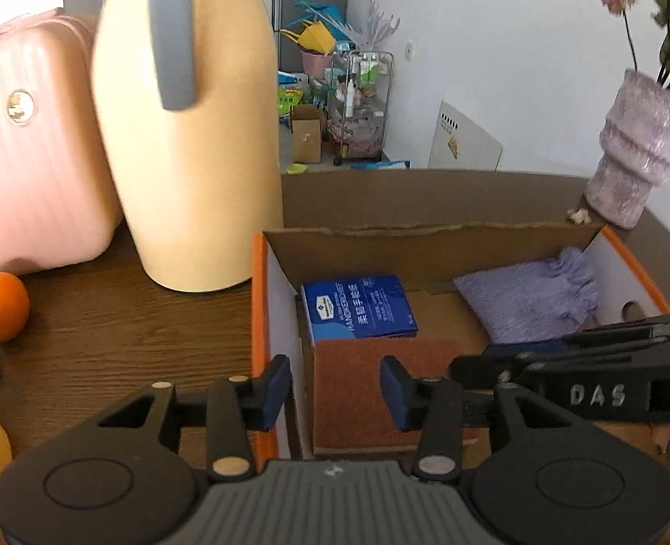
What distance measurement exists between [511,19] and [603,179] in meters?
0.752

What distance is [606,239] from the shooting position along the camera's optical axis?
0.272m

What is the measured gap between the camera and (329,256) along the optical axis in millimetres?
256

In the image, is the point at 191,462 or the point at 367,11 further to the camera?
the point at 367,11

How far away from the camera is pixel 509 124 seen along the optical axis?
93.1cm

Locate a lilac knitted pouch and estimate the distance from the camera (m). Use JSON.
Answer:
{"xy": [530, 296], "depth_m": 0.252}

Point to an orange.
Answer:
(1, 305)

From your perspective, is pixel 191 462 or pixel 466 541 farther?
pixel 191 462

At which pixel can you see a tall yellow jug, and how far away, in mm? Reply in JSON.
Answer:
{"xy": [187, 150], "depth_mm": 202}

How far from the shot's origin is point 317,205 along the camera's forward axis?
374mm

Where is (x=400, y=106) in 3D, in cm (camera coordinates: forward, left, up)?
(165.1, -33.4, 85.5)

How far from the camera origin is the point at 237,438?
0.219ft

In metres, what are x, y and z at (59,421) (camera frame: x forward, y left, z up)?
(0.183, 0.205, -0.110)

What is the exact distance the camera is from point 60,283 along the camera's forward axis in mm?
275

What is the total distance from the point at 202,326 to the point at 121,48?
0.684ft

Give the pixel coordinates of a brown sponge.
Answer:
(375, 386)

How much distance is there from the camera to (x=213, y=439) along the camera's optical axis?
66 millimetres

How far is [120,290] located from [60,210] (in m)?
0.095

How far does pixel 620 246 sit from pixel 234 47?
364mm

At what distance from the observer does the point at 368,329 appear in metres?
0.233

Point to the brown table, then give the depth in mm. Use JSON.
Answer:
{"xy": [102, 329], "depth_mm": 246}

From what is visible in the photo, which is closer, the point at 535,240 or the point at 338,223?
the point at 535,240

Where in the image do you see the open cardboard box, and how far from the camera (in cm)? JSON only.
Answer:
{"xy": [432, 244], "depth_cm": 26.6}
